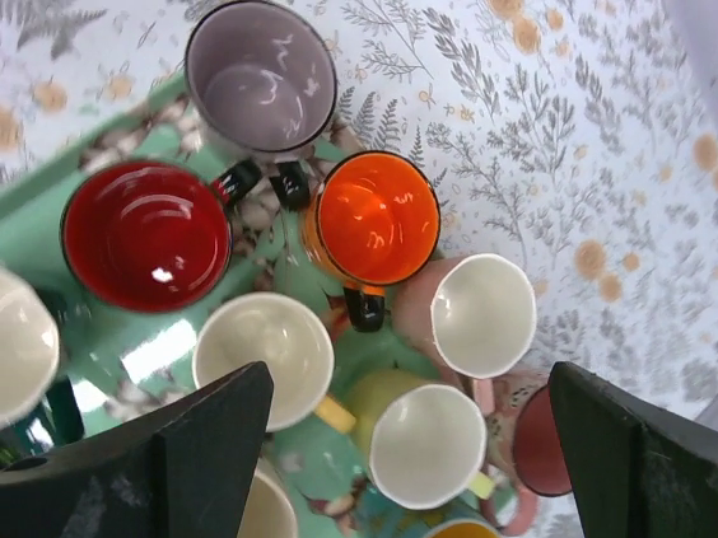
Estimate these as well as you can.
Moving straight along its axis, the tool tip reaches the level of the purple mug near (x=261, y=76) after 282 mm.
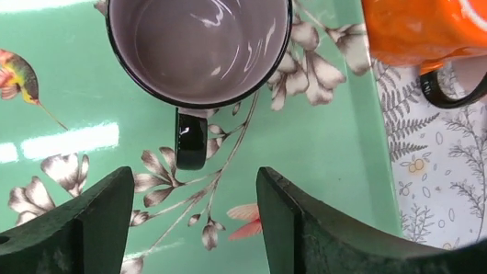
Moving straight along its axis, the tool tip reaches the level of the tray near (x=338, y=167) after 75 mm.
